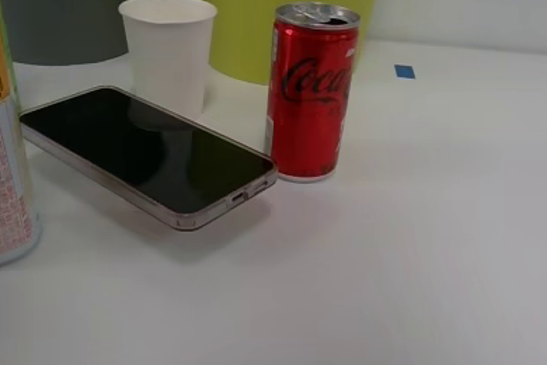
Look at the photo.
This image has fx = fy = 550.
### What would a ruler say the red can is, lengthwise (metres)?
~0.112 meters

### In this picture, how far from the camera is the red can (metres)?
~0.321 meters

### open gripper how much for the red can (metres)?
~0.049 meters

